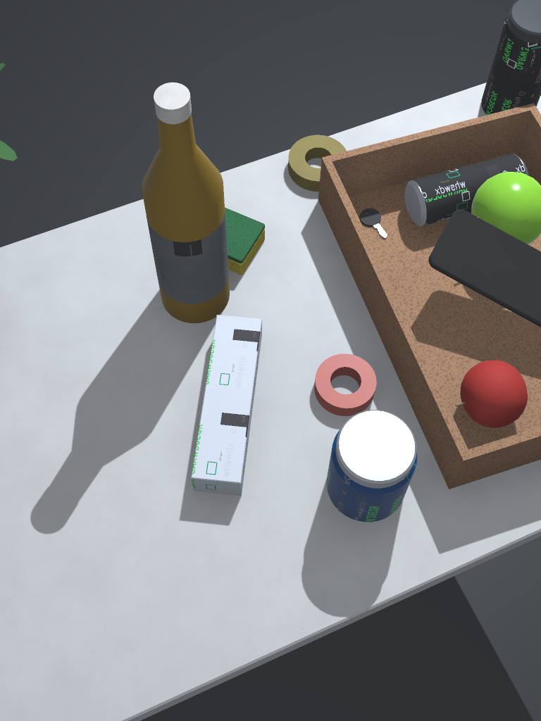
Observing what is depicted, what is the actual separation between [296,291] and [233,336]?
0.362 ft

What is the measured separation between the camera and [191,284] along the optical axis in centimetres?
92.8

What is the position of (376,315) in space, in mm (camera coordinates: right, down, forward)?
(114, -48, 980)

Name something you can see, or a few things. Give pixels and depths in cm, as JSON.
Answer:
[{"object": "bottle", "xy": [186, 215], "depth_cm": 83.0}]

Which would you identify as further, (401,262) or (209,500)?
(401,262)

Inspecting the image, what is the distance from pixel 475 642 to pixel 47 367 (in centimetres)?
93.1

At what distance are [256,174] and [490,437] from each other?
41.9 centimetres

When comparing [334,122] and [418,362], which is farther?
[334,122]

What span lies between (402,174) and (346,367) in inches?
10.55

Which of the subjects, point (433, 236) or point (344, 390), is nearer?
point (344, 390)

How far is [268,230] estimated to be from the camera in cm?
105.6

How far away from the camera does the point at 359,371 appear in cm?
94.8

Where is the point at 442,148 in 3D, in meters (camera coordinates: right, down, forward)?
(0.198, -0.245, 1.055)

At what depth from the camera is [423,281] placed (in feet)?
3.349

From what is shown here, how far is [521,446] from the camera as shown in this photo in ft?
2.825

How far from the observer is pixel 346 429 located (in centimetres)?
82.4

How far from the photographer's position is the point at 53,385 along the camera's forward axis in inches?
37.74

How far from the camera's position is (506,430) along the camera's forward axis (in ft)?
3.067
